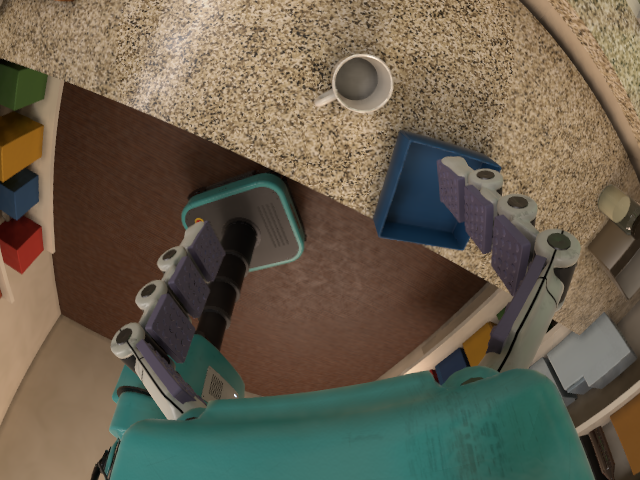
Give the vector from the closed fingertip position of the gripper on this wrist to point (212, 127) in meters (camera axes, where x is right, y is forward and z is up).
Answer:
(-0.202, 0.373, 0.194)

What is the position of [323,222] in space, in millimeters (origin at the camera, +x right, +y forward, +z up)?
(20, 1717, 98)

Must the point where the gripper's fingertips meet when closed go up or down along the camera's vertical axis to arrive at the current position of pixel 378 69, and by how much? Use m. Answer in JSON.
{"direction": "up", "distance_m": 0.263}

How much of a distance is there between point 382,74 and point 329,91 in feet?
0.30

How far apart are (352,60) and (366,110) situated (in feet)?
0.38

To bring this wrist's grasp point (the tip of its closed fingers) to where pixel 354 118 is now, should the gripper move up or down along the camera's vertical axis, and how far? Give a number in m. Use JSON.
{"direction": "up", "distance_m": 0.203}

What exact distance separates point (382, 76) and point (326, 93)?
97 mm

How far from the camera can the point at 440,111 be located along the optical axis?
1.670 ft

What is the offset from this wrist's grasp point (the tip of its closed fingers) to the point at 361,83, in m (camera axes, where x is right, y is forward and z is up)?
(0.070, 0.330, 0.254)

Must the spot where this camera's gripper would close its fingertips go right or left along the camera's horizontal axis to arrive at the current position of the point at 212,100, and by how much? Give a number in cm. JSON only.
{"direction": "left", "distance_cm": 19.6}

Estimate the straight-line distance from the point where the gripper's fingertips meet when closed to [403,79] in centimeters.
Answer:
44.9

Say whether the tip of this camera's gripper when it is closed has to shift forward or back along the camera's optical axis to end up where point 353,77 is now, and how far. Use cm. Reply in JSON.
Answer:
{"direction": "forward", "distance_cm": 32.4}

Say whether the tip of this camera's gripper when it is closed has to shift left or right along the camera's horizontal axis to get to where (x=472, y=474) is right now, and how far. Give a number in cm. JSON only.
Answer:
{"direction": "right", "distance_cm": 1.7}

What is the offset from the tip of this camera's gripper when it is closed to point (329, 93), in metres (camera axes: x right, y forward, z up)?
(0.014, 0.320, 0.227)

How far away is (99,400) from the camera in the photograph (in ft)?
6.32

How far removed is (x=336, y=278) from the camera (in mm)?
1955

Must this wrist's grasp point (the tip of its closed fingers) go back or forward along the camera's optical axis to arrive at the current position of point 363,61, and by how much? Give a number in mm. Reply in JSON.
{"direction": "forward", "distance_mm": 307}

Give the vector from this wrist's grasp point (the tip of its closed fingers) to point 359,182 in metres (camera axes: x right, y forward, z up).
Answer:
(0.076, 0.444, 0.098)

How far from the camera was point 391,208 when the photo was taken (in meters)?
0.62

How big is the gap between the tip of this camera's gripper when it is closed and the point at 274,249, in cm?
139.4
